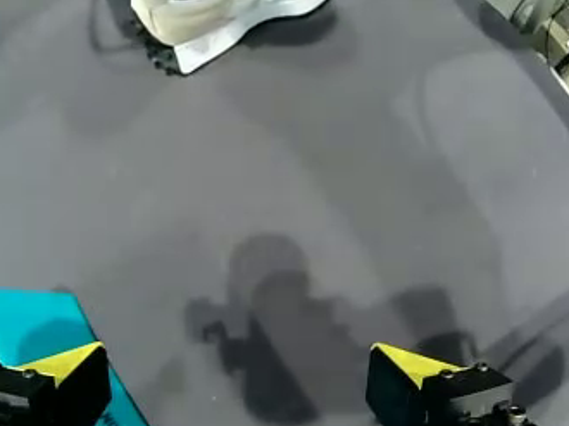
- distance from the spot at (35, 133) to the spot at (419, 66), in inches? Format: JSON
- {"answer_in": 17.8}
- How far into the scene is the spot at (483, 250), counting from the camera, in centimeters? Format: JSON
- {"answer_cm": 32.6}
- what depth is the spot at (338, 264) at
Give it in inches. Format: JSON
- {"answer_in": 12.7}
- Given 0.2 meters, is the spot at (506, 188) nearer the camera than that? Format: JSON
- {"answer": false}
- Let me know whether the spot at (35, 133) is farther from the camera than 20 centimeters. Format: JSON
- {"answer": true}
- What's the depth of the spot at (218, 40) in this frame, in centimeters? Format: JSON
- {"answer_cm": 34.7}
